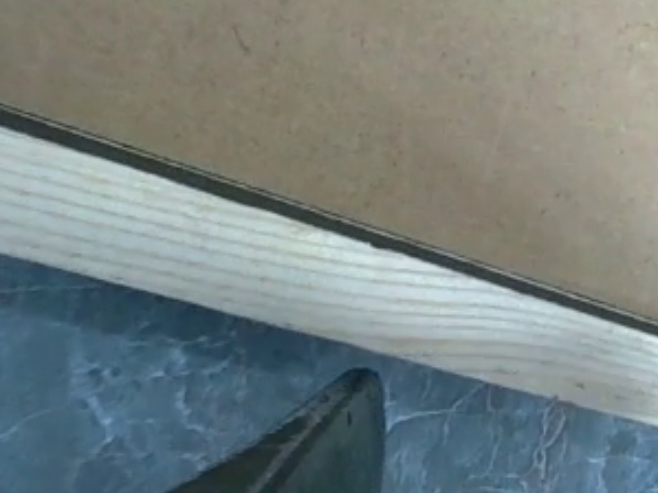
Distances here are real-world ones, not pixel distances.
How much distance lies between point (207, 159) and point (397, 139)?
0.086ft

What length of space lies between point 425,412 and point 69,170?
0.248ft

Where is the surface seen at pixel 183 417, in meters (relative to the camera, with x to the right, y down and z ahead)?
(-0.022, 0.027, 0.161)

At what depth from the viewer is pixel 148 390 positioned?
0.518 feet

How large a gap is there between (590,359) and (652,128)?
39mm

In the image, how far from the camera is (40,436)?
0.517 feet

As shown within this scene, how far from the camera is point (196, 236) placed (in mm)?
129

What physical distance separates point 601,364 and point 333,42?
0.065 metres

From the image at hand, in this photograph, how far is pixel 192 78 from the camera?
0.435ft

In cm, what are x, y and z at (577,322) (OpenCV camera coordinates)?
(3.9, 1.2, 14.5)

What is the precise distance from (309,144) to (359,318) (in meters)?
0.025

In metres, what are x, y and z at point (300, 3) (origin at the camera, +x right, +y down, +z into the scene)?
(-0.003, -0.032, 0.131)

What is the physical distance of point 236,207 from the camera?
12.9 cm

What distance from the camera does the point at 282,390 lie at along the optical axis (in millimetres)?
162

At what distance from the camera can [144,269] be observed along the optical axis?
0.130 metres

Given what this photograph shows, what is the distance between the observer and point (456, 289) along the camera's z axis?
139 mm

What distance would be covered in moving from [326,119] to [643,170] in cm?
5.2

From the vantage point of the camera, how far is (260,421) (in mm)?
163
